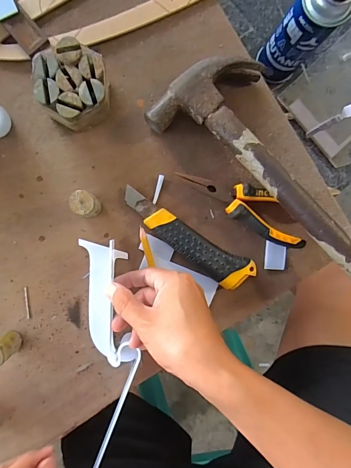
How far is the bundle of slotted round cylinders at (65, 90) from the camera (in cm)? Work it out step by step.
Opposite edges: (71, 36), (71, 130)
True span across the line of sight ≈ 9.8 cm
Apparent span = 130 - 36 = 94 px
Focal length ≈ 330 px
Depth = focal length × true span / apparent span = 330 × 9.8 / 94 = 34.4 cm
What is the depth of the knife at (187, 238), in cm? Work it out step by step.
Opposite edges: (125, 197), (255, 276)
True span across the line of sight ≈ 17.1 cm
Apparent span = √((255 - 125)² + (276 - 197)²) = 152 px
Depth = focal length × true span / apparent span = 330 × 17.1 / 152 = 37.1 cm
